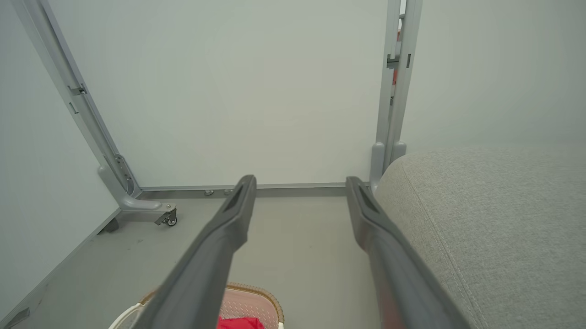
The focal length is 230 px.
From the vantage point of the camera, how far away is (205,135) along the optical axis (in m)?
0.744

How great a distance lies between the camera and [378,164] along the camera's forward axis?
73.1cm

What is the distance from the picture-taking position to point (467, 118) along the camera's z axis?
64.1 centimetres

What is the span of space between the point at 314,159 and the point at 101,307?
0.723m

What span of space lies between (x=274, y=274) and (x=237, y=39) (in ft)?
2.086

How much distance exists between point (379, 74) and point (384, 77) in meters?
0.019

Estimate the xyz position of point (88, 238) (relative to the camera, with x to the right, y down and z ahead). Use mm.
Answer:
(-627, 226, 658)

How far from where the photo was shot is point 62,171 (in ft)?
1.943

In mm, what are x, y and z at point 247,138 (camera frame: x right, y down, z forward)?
(-152, -85, 740)

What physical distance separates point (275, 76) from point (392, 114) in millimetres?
358

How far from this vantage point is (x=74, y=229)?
0.621m

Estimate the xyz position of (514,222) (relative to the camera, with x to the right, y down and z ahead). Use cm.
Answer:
(25.7, 6.8, 25.1)

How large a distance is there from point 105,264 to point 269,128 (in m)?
0.666

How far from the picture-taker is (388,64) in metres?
0.598

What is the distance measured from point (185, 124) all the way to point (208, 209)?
12.79 inches

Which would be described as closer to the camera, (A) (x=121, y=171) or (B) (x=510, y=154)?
(B) (x=510, y=154)

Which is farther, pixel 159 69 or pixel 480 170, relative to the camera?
pixel 159 69

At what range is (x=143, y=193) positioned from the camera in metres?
0.911

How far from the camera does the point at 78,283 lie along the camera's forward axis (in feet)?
2.041

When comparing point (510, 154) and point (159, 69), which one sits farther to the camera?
point (159, 69)

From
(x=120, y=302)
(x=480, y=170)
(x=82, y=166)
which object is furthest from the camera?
(x=82, y=166)

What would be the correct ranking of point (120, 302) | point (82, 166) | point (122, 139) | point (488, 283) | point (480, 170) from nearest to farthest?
1. point (488, 283)
2. point (480, 170)
3. point (120, 302)
4. point (82, 166)
5. point (122, 139)

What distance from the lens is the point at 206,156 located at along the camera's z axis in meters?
0.786
